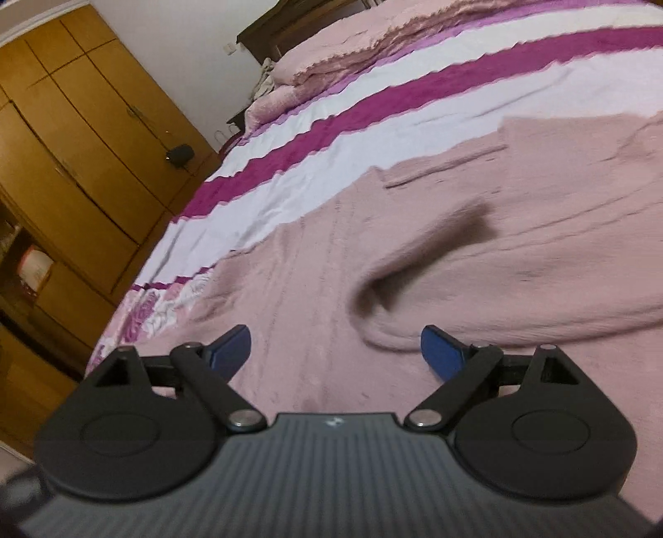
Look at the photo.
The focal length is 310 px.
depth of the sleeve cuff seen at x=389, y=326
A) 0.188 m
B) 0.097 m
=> A)
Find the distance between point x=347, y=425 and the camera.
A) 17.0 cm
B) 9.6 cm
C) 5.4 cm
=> C)
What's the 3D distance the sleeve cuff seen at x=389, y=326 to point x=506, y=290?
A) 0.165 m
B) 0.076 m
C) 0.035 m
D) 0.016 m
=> B)
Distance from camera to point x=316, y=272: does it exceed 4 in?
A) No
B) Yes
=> B)
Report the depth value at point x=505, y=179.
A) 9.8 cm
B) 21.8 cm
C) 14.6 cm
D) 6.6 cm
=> B)
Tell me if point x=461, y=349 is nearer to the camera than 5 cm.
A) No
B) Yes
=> A)
